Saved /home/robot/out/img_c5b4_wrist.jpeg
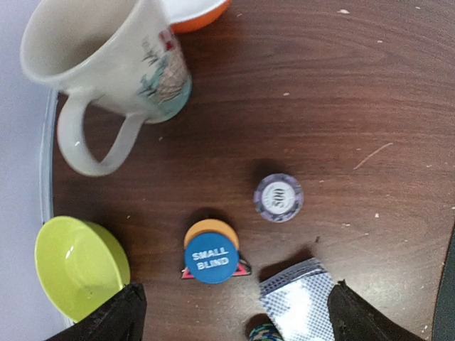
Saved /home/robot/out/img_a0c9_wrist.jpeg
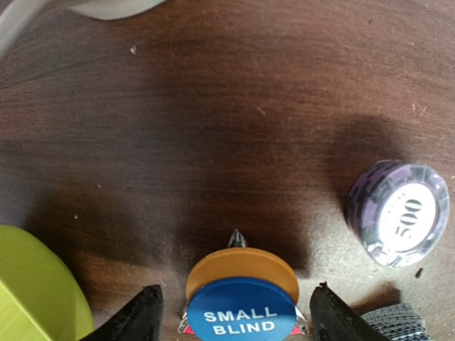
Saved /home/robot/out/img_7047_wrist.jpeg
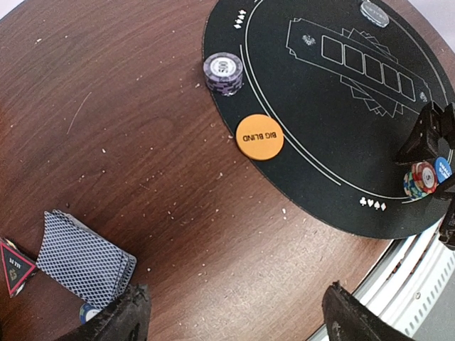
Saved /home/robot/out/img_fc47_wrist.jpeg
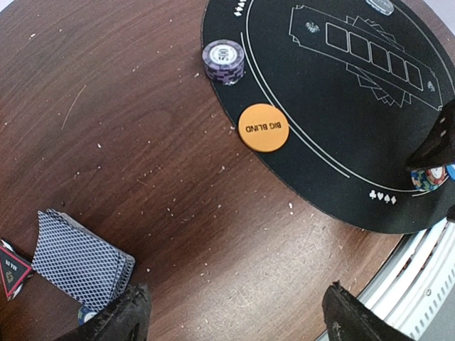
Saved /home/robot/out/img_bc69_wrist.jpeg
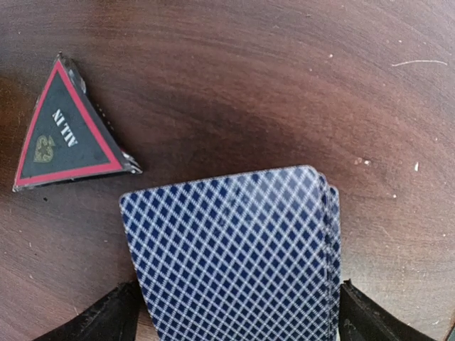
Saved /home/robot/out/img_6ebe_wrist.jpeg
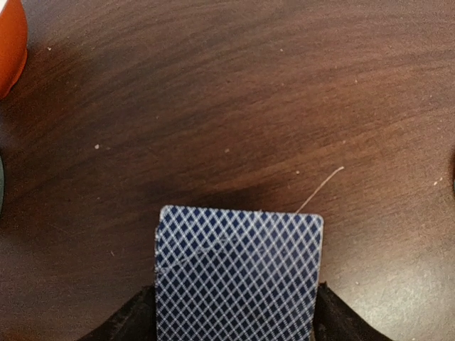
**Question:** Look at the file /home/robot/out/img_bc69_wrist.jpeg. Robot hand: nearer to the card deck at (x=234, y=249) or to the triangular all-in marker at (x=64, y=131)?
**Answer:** the card deck

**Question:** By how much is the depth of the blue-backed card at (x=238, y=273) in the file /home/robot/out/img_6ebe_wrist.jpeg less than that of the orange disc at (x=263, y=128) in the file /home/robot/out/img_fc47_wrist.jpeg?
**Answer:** 14.3 centimetres

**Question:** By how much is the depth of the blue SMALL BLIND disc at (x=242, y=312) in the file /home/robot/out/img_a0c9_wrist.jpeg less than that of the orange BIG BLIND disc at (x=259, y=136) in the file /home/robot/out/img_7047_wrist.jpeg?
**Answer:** 15.0 centimetres

